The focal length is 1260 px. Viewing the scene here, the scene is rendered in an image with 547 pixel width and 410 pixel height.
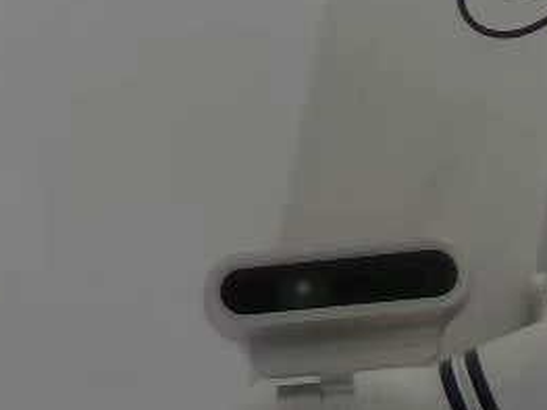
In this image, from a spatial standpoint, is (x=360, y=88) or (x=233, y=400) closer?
(x=233, y=400)

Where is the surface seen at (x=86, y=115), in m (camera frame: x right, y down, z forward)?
(-0.129, -0.062, 0.870)

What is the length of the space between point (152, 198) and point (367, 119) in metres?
0.88

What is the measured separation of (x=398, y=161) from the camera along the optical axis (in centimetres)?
170.3

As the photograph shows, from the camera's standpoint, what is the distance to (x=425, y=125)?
1.70m

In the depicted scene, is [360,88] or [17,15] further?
[360,88]

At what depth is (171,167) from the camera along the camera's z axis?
0.87 m

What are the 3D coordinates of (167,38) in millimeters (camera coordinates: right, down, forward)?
(-73, -116, 875)

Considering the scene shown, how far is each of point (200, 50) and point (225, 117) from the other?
0.05 meters

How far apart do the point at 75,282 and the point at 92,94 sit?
13.1cm

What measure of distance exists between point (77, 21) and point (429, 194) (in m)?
0.90

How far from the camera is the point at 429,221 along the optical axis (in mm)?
1690

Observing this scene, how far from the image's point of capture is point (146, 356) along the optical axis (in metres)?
0.86

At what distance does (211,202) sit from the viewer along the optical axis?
867mm

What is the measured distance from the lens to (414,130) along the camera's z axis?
1.70 metres

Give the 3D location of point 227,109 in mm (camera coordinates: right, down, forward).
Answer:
(-31, -66, 872)

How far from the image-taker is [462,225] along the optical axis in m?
1.69

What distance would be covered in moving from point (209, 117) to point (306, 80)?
72 mm

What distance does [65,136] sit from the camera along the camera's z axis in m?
0.87

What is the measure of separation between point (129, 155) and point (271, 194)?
0.331 ft

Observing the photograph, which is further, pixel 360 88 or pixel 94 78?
pixel 360 88
